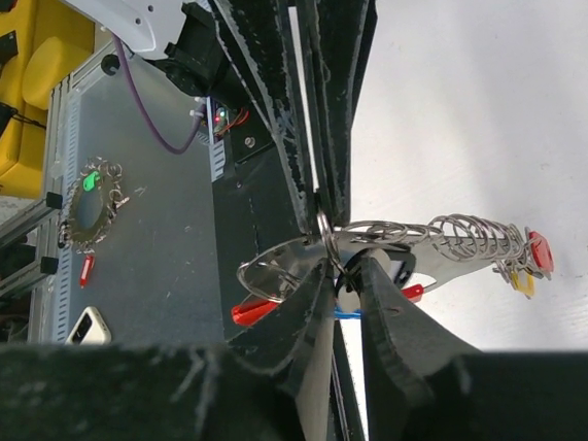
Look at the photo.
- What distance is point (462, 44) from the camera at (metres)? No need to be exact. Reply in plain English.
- Looking through the camera, point (462, 44) is about 0.43 metres away.
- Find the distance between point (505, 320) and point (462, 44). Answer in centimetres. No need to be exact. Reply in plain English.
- distance from point (505, 320) to point (462, 44) is roughly 27 centimetres
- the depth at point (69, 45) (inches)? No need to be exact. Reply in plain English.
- The camera sees point (69, 45) at a depth of 91 inches.
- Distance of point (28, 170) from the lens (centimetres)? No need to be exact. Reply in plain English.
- Point (28, 170) has a depth from the camera of 229 centimetres.
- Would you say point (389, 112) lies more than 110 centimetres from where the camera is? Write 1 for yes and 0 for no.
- 0
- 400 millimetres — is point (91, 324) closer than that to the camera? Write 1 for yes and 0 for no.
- 0
